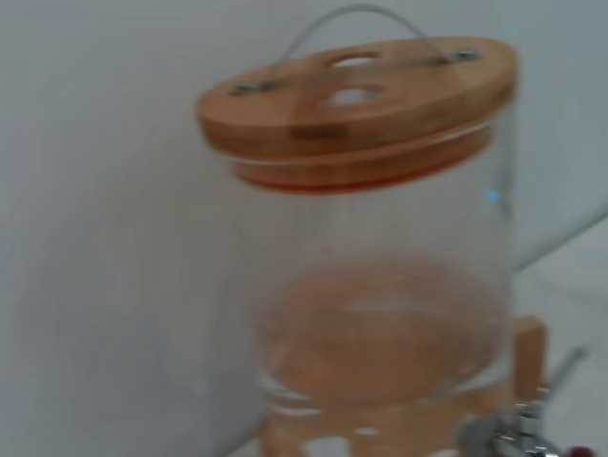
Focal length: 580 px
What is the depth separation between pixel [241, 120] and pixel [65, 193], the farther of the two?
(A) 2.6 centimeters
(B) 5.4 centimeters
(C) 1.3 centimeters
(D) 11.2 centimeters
D
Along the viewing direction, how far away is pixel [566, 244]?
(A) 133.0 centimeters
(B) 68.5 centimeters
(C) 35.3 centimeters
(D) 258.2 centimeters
B
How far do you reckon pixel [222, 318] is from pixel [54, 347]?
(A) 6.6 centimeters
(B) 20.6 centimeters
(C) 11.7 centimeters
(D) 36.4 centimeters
C
